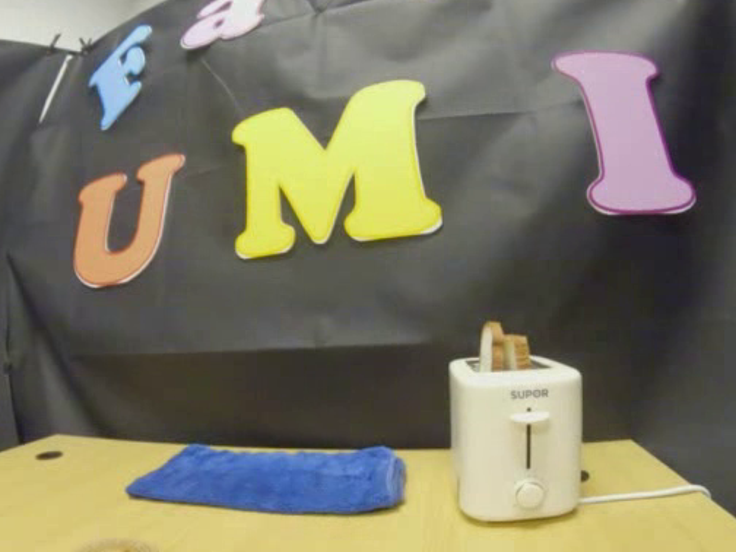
For the white toaster @ (516, 438) and the spot at (308, 345), whose distance to the camera is larger? Answer in a sentence. Answer: The spot at (308, 345) is the farther one.
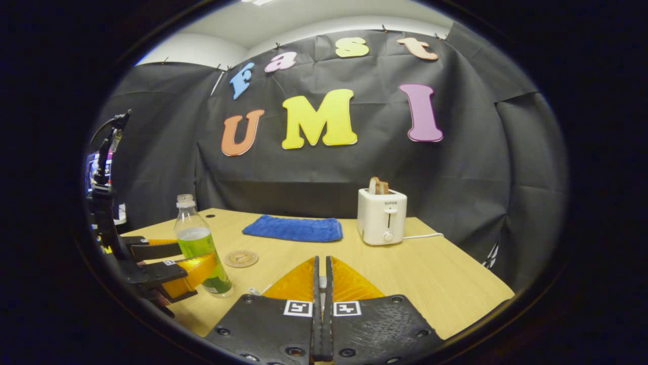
For the round coaster @ (241, 258) and the spot at (254, 227), whose distance to the camera is larger? Answer in a sentence. Answer: The spot at (254, 227) is the farther one.
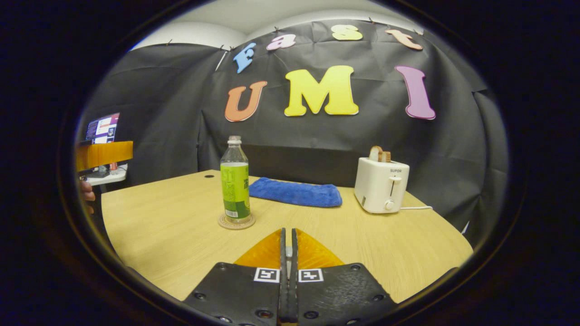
For the white toaster @ (380, 184) and the blue towel @ (295, 192), whose distance to the camera is larger? Answer in a sentence. Answer: The blue towel is the farther one.
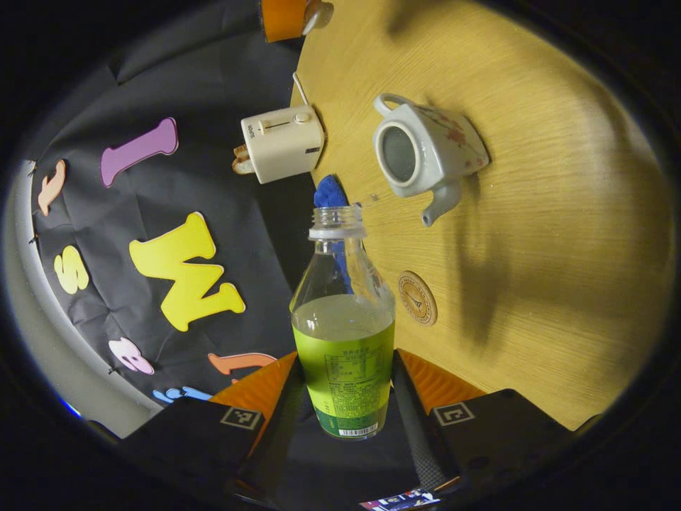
For the coaster @ (416, 299) and the bottle @ (344, 333), whose distance to the camera is larger? Answer in a sentence. Answer: The coaster is the farther one.
